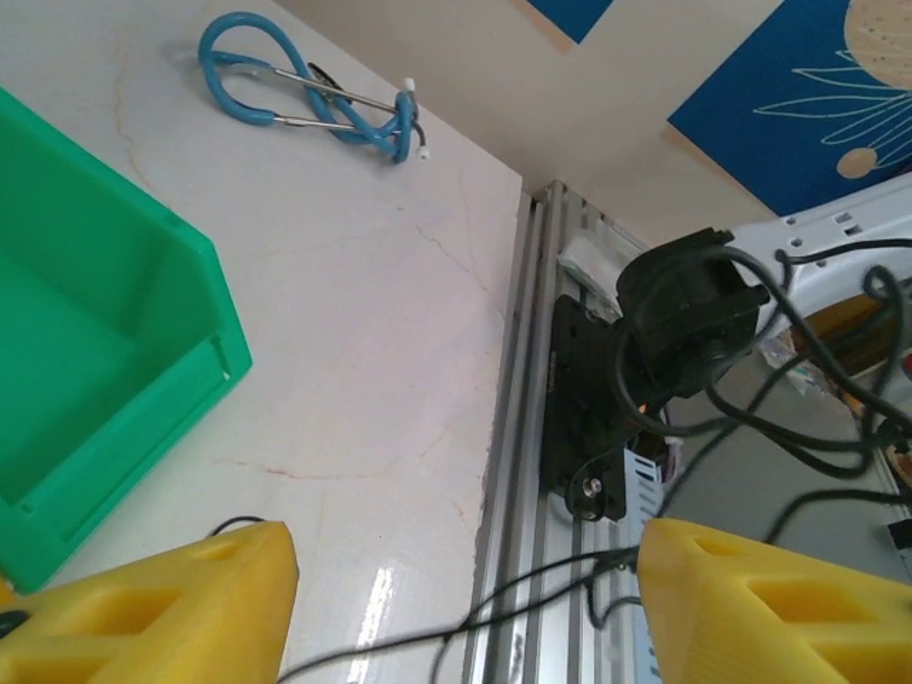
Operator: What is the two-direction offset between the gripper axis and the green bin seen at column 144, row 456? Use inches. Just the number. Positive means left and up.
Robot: [+4.7, -2.2]
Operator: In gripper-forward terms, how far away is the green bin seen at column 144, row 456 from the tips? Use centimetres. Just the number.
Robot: 9.9
